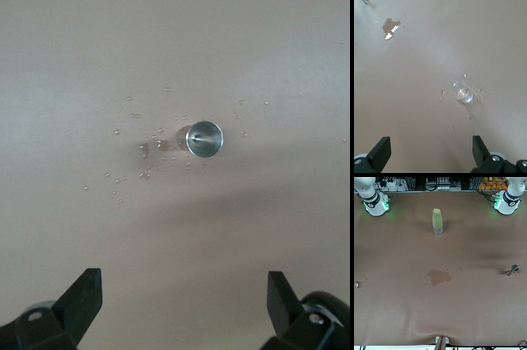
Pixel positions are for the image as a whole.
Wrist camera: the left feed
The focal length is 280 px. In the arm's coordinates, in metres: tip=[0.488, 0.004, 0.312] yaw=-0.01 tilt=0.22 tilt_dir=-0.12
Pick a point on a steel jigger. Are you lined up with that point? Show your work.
Steel jigger: at (204, 138)
Going straight down, the gripper lands at: (156, 195)
Error right in the picture ~ 0.058 m
Error up in the picture ~ 0.090 m
Picture right, in the arm's axes = (cos(yaw), sin(yaw)) = (cos(-0.01), sin(-0.01)) = (1.000, -0.010)
Picture up, in the arm's axes = (-sin(yaw), cos(yaw)) = (0.010, 1.000)
Move = error right * picture right + error up * picture up = 0.058 * (1.000, -0.010) + 0.090 * (0.010, 1.000) = (0.059, 0.089) m
Goal = tip + move = (0.488, 0.004) + (0.059, 0.089) = (0.547, 0.093) m
Length of the move = sqrt(0.059**2 + 0.089**2) = 0.107 m
Lined up (within 0.02 m)? 0.107 >= 0.02, so no
